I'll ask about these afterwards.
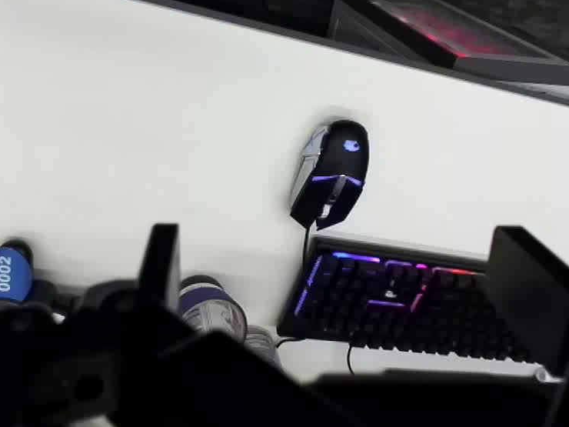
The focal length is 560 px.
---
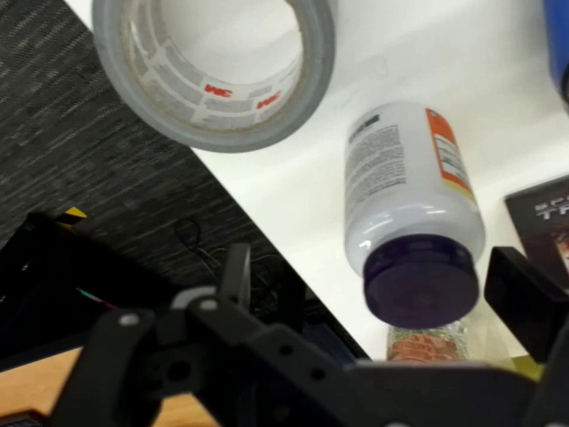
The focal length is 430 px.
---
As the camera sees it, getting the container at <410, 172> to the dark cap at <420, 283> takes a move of 0 cm right, 5 cm down and 1 cm back.
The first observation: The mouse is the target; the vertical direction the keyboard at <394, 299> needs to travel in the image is up.
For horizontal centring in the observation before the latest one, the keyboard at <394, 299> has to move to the left.
